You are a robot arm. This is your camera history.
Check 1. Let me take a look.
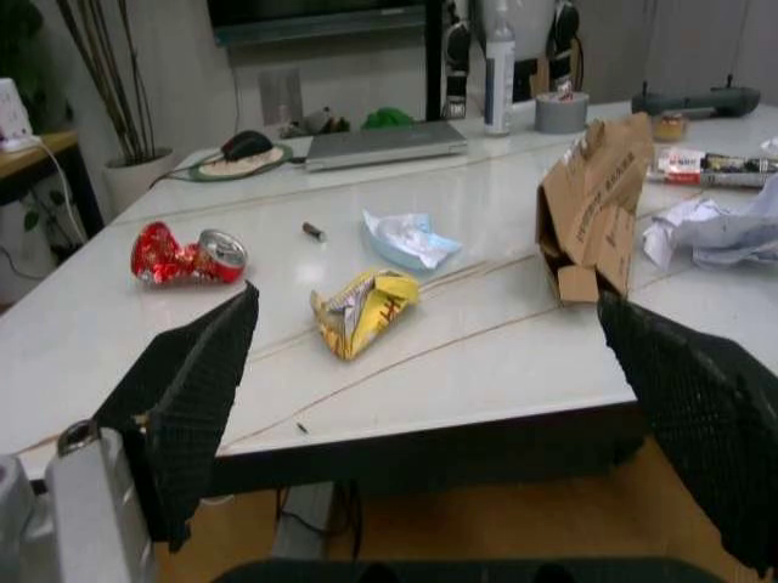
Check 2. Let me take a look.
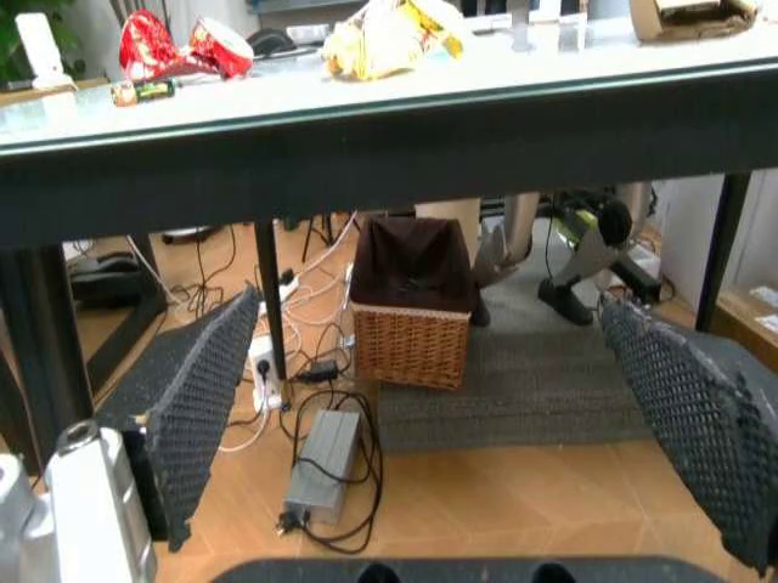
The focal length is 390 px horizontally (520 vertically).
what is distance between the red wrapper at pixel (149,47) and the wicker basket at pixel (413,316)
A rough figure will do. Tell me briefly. Just about 73 centimetres.
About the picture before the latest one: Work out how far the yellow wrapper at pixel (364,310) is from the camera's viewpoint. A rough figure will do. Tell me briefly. The yellow wrapper at pixel (364,310) sits about 34 centimetres away.
